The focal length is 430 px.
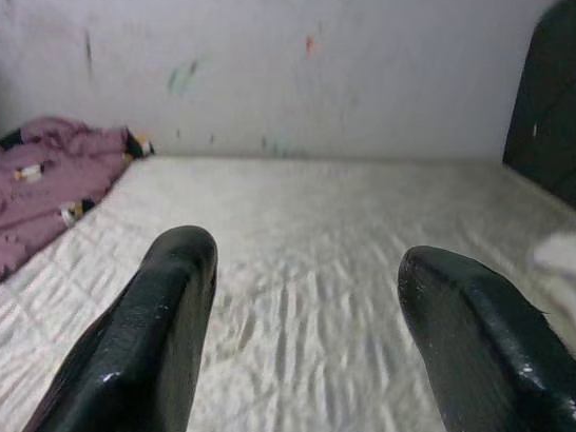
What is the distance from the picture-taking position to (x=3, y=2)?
1351mm

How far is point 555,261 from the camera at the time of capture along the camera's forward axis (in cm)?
76.3

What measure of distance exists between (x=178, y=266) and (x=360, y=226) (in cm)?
98.3

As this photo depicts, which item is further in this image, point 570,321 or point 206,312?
point 570,321

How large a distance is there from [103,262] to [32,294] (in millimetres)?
142

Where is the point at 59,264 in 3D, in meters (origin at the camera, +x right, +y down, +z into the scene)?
(-0.461, 0.099, 0.854)

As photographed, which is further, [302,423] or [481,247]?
[481,247]

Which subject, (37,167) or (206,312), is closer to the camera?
(206,312)

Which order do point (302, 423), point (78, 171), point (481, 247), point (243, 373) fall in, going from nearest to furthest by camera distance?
point (302, 423) < point (243, 373) < point (481, 247) < point (78, 171)

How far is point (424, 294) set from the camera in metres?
0.090

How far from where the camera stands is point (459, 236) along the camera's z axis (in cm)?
100.8

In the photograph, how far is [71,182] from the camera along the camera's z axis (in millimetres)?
1181

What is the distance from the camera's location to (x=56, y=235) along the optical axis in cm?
96.4

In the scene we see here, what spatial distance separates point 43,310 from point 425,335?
2.578 feet

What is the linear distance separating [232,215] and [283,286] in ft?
1.109

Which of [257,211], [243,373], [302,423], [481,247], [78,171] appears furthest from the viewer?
[78,171]

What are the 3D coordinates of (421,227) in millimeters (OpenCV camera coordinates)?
(324, 27, 1051)

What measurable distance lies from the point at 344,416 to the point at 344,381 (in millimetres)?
59

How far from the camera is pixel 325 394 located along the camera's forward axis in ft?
1.875

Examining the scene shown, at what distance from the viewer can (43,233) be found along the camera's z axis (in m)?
0.942

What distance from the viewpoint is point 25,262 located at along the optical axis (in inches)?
33.84

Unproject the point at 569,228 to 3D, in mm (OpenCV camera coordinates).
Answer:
(694, 30, 1063)

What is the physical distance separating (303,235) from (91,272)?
455mm
